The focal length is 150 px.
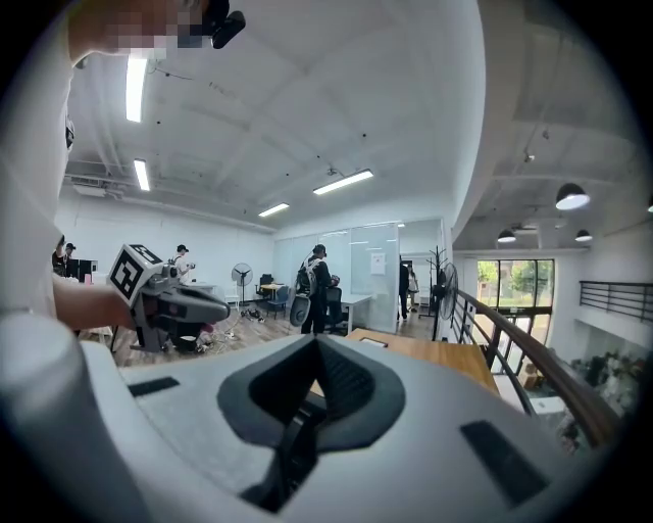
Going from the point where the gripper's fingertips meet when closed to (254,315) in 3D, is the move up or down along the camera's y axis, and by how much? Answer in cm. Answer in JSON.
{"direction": "down", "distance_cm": 126.5}

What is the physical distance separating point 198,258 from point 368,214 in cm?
479.9

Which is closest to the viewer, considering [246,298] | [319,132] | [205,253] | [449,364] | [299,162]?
[449,364]

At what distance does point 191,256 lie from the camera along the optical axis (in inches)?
141.46

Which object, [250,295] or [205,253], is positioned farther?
[250,295]

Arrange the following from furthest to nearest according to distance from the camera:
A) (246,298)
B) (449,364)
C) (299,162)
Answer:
(246,298)
(299,162)
(449,364)

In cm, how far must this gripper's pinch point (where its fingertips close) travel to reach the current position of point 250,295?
541.6

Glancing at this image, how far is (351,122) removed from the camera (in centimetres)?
198.8

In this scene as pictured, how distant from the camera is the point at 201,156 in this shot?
2517 millimetres

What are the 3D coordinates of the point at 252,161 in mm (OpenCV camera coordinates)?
(-1560, -2238, 2955)

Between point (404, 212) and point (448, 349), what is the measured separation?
9.379 feet

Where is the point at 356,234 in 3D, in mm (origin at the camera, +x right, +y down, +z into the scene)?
(839, -631, 3590)

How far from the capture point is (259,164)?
3065 mm

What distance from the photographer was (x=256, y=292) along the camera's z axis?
16.236 feet

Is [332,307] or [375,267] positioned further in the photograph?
[375,267]

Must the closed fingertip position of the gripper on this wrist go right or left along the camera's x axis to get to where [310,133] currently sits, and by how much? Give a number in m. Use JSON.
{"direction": "left", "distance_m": 0.186}

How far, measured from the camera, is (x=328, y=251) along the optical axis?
4030 mm

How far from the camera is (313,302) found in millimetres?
2243

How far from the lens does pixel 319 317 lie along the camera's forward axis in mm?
2245

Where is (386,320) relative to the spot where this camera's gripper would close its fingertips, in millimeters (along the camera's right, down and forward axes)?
(1381, 1211, 2896)

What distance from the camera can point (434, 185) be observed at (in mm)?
2586

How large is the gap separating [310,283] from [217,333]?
2009 mm

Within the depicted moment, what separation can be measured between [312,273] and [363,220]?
2.064 m

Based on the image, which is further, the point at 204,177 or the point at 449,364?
the point at 204,177

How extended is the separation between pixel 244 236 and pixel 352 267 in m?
3.718

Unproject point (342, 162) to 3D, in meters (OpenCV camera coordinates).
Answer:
(0.451, -2.121, 2.984)

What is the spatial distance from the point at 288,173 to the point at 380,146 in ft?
7.077
